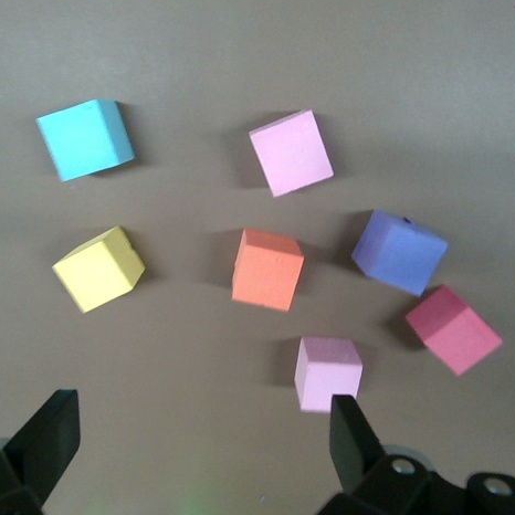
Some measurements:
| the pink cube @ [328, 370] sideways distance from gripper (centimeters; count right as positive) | +12 |
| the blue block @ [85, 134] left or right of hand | left |
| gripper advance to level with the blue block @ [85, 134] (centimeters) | 24 |
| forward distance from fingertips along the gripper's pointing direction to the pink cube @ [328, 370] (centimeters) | 30 |
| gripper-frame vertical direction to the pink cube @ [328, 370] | down |
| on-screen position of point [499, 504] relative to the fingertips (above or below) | below |
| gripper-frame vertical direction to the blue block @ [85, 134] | up |
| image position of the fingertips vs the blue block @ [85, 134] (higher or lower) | lower |
